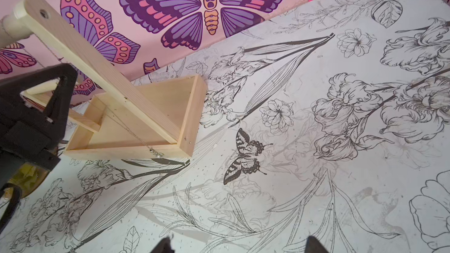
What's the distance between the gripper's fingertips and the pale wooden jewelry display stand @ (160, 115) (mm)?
Approximately 252 mm.
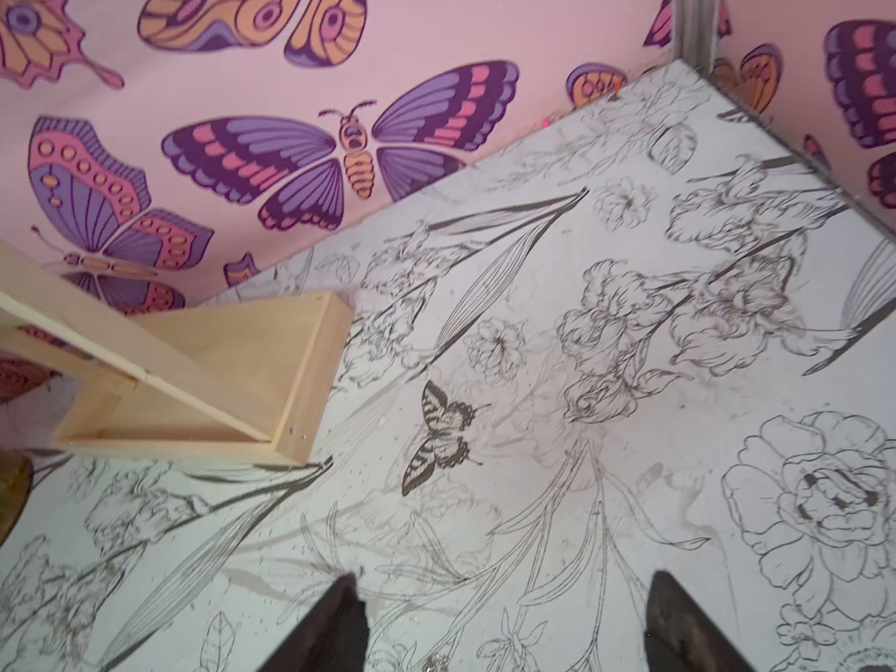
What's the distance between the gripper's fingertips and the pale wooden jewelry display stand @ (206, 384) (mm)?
Approximately 306 mm.
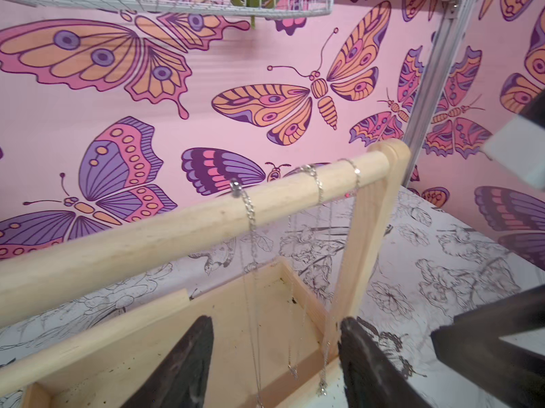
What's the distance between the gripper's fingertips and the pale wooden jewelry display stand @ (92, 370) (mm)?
Approximately 291 mm.
